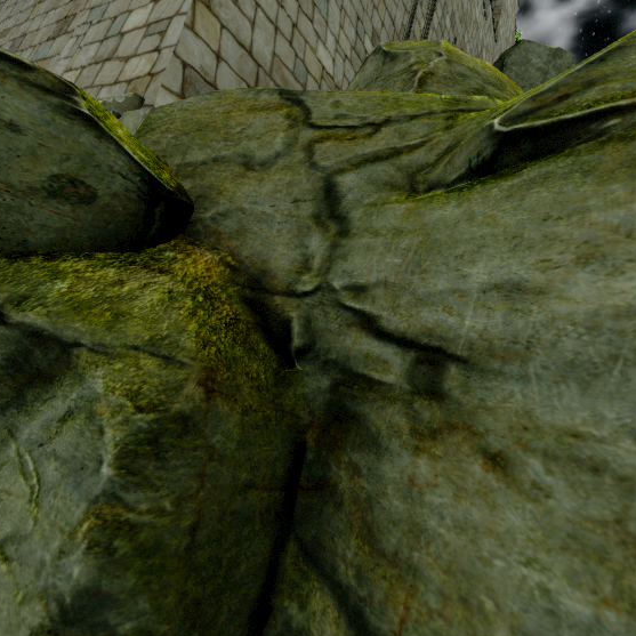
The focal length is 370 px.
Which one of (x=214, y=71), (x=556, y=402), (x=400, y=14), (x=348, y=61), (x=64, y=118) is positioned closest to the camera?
(x=556, y=402)

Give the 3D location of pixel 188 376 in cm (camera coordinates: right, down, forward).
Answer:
(-36, 16, 104)

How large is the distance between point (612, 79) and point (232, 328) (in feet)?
4.25

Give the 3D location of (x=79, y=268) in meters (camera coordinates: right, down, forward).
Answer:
(-0.79, -0.17, 1.23)

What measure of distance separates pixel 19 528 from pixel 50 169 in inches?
41.8

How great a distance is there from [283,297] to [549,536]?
42.0 inches

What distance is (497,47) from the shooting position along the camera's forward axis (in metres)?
15.5

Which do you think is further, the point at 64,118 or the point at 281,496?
the point at 64,118

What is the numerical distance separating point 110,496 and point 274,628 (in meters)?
0.53

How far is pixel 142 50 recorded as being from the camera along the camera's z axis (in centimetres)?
359

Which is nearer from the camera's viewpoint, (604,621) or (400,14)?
(604,621)

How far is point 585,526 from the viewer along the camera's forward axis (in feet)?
2.15

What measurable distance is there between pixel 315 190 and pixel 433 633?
4.78ft

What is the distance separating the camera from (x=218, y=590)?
913 millimetres

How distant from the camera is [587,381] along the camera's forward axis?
716 millimetres

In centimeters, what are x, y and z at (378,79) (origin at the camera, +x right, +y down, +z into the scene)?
(47, -186, 275)

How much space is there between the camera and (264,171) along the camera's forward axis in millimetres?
1662

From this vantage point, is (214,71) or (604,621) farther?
(214,71)

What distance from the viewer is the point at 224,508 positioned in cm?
97

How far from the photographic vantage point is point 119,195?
134 centimetres

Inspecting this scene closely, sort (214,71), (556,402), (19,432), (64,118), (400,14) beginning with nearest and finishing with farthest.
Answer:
(556,402)
(19,432)
(64,118)
(214,71)
(400,14)

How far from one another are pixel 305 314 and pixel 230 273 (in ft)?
1.18

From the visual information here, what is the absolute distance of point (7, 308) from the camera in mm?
1064
